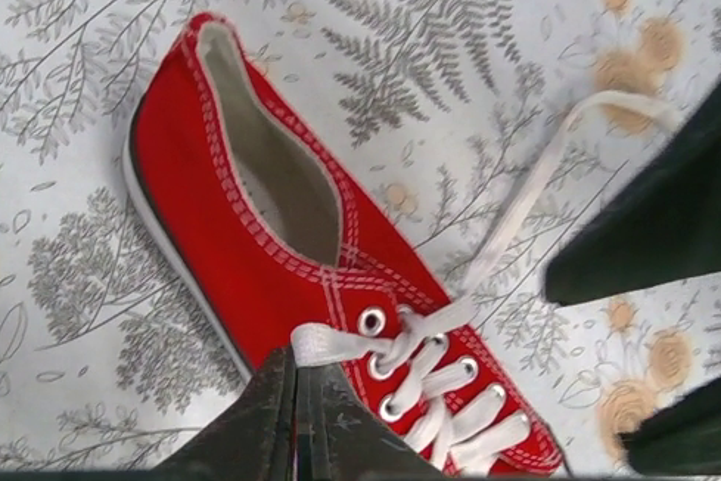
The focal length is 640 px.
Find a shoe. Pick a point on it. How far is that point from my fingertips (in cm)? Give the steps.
Where the fingertips would meet: pixel (304, 364), depth: about 14.9 cm
Shoe: pixel (304, 273), depth: about 19.4 cm
Ahead = object depth - fingertip depth = 19.4 - 14.9 = 4.5 cm
Right of the fingertips: about -0.1 cm
Down from the fingertips: about -2.2 cm
Total distance = sqrt(ahead^2 + right^2 + down^2) = sqrt(4.5^2 + (-0.1)^2 + (-2.2)^2) = 5.0 cm
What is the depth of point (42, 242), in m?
0.230
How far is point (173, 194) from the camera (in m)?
0.208
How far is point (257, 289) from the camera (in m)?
0.204
